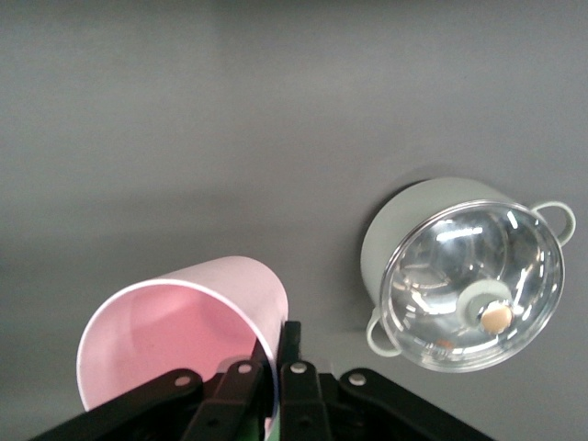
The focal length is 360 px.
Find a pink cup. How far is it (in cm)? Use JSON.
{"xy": [197, 317], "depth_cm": 19.6}
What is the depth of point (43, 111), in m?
0.486
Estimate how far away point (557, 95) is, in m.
0.506
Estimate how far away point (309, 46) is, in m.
0.473
